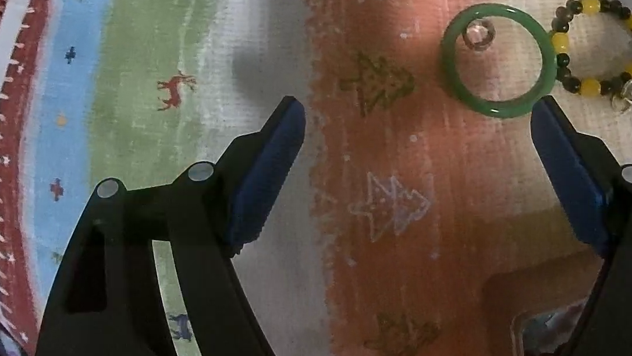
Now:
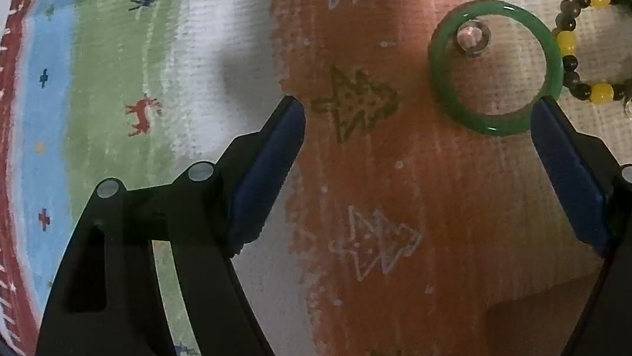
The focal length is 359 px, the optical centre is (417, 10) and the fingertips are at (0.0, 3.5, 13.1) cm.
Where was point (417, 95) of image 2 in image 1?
[430, 79]
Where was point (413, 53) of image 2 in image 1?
[428, 45]
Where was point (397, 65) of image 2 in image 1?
[414, 54]
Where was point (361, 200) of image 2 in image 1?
[379, 167]
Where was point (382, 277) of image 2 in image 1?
[393, 239]
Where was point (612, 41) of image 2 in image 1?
[601, 44]
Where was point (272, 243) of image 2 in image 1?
[294, 207]
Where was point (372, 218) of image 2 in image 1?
[387, 183]
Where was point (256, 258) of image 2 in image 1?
[278, 220]
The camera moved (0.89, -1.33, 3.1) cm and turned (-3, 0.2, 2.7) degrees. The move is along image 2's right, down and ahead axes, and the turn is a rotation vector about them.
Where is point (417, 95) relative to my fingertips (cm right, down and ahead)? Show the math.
Same point in image 1: (430, 79)
Lens distortion: small
Without the rotation = (430, 79) rotated by (3, -0.2, -2.7) degrees = (431, 59)
Parallax in y = 59 - 95 = -36 px
Pixels from centre = 59 - 10 = 49 px
Depth = (focal length * move down - pixels from centre * move ahead) / parallax = (359 * (-1.33) - 49 * 3.1) / (-36) = (-477.47 - 151.9) / (-36) = -629.37 / (-36) = 17.5 cm
Right of the camera = (x - centre x) * depth / focal length = (417 - 417) * 17.5 / 359 = 0.0 cm
Down from the camera = (y - centre y) * depth / focal length = (95 - 10) * 17.5 / 359 = 4.1 cm
Offset = (right, down, depth) - fingertips = (0.0, 4.1, 17.5) - (0.0, 3.5, 13.1) = (0.0, 0.6, 4.4) cm
Is that point where the fingertips would close? no
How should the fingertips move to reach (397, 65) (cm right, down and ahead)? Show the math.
Same point in image 1: (414, 54)
Lens distortion: small
Without the rotation = (414, 54) rotated by (3, -0.2, -2.7) degrees = (414, 35)
Parallax in y = 35 - 65 = -30 px
Pixels from centre = 35 - 10 = 25 px
Depth = (focal length * move down - pixels from centre * move ahead) / parallax = (359 * (-1.33) - 25 * 3.1) / (-30) = (-477.47 - 77.5) / (-30) = -554.97 / (-30) = 18.5 cm
Right of the camera = (x - centre x) * depth / focal length = (397 - 417) * 18.5 / 359 = -1.0 cm
Down from the camera = (y - centre y) * depth / focal length = (65 - 10) * 18.5 / 359 = 2.8 cm
Offset = (right, down, depth) - fingertips = (-1.0, 2.8, 18.5) - (0.0, 3.5, 13.1) = (-1.0, -0.7, 5.4) cm
Is that point where the fingertips would close? no
